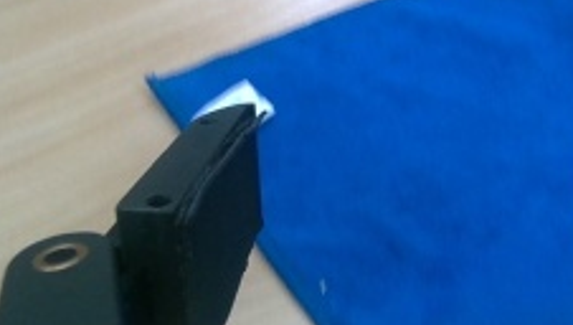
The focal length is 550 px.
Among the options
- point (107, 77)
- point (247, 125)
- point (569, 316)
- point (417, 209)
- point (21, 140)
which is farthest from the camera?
point (107, 77)

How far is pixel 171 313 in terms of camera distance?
0.075 meters

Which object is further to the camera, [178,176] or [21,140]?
[21,140]

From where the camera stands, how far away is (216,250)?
0.268ft

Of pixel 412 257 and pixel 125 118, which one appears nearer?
pixel 412 257

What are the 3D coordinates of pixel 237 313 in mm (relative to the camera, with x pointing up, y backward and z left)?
(-54, -208, 17)

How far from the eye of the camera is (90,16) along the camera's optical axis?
0.311 m

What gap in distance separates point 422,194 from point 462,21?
0.119m

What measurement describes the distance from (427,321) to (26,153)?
0.598 ft

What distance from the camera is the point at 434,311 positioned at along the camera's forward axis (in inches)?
7.88

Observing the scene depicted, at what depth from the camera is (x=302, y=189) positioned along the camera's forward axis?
0.235 metres

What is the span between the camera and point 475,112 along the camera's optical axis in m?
0.254

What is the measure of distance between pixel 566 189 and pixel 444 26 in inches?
4.48

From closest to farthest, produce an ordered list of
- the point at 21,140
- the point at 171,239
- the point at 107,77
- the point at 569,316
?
the point at 171,239
the point at 569,316
the point at 21,140
the point at 107,77

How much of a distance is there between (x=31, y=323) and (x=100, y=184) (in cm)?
19.2

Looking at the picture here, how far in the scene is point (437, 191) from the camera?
0.230 metres

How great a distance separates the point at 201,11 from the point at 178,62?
4.1 cm

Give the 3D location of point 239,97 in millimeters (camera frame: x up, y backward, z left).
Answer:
(31, -267, 21)

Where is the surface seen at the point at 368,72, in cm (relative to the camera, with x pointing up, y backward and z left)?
(4.5, -27.4, -4.2)

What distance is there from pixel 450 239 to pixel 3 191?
0.599ft

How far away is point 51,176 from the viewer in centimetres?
24.9

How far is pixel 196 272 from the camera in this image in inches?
2.97

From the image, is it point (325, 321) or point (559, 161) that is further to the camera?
point (559, 161)
